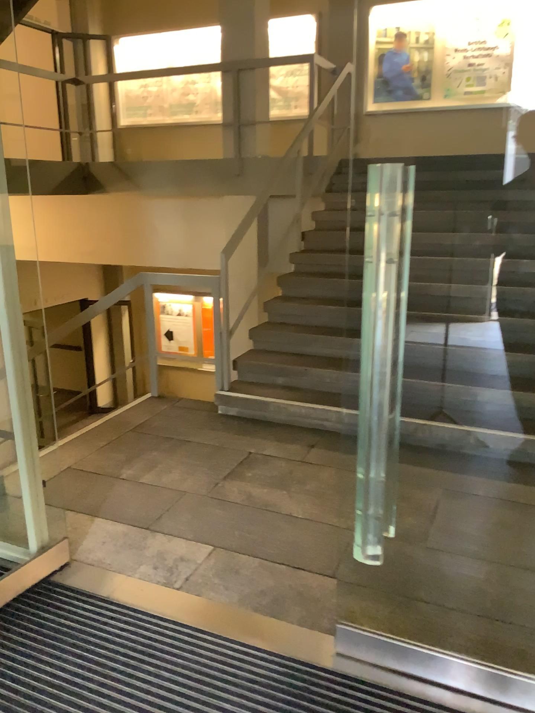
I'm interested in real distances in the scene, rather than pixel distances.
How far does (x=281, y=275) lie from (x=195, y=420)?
1.59 metres

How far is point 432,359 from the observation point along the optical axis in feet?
12.8

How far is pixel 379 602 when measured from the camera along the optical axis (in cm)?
222

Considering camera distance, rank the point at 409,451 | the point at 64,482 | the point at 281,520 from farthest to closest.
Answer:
1. the point at 409,451
2. the point at 64,482
3. the point at 281,520

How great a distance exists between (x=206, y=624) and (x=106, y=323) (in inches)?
110

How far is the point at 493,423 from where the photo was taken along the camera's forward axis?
11.5 ft

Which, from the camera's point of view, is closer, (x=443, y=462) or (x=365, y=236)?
(x=365, y=236)

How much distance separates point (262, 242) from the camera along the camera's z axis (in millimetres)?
4785

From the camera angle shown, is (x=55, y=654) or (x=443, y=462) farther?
(x=443, y=462)

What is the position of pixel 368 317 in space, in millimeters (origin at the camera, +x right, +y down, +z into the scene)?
(305, -118, 1791)

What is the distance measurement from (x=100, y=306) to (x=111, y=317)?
114mm

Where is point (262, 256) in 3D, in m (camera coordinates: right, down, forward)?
(-0.04, -0.81, 4.77)

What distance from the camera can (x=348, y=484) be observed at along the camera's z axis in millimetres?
3141

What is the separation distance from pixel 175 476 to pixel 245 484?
0.39 metres

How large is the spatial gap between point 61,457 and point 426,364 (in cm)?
234

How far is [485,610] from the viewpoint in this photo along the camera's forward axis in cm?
218

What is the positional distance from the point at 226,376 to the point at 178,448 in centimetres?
71

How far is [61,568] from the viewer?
2379mm

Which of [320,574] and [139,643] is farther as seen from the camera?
[320,574]

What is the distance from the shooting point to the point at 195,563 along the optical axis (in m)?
2.44

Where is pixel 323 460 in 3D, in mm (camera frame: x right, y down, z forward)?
(321, 591, 3393)

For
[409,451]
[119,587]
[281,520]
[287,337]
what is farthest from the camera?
[287,337]

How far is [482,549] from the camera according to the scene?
2545 millimetres
